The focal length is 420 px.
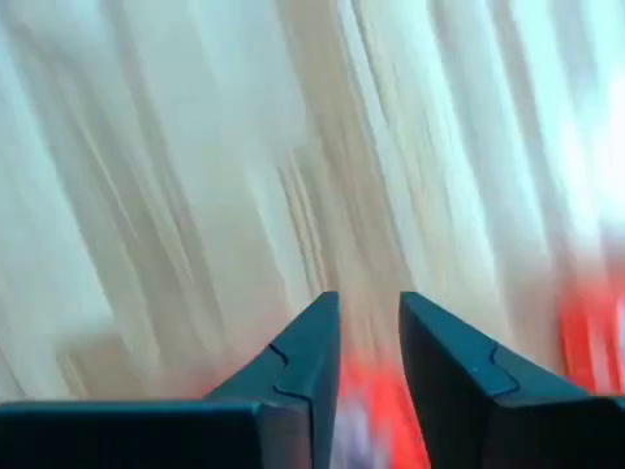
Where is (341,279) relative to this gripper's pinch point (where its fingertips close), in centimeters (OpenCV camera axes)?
(0.2, 0.8, 14.2)

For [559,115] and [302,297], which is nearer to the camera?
[302,297]

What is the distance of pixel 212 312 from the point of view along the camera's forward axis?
0.770 feet

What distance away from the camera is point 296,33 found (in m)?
0.234

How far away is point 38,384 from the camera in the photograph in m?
0.217

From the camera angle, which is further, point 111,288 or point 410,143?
point 410,143

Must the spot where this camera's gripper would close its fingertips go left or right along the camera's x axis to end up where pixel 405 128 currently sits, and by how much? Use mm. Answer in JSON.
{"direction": "right", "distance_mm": 41}

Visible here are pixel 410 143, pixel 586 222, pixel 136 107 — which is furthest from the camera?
pixel 586 222

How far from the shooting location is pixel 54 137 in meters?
0.211

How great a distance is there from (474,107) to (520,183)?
0.059 m

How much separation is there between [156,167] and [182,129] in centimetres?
2.4

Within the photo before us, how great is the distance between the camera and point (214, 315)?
0.235m

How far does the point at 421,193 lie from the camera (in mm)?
259

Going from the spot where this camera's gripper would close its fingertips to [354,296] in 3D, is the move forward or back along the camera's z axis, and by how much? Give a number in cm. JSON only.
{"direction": "forward", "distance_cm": 14.5}

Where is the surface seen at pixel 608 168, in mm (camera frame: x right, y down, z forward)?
(211, -47, 289)

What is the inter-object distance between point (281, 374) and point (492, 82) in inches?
10.31

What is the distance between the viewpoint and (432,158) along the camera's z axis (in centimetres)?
25.9

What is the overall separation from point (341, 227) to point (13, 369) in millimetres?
184

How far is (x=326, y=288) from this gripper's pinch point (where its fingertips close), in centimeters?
14.1

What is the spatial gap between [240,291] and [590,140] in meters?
0.258

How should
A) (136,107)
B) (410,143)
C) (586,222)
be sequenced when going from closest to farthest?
(136,107)
(410,143)
(586,222)

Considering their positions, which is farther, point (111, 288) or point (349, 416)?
point (349, 416)

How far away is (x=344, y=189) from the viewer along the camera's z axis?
247 mm

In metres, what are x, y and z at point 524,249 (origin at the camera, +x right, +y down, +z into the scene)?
(0.143, 0.010, 0.278)

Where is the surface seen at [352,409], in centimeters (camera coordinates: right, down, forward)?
(2.5, 10.8, 25.8)

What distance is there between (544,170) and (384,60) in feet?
0.435

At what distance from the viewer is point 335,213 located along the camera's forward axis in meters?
0.247
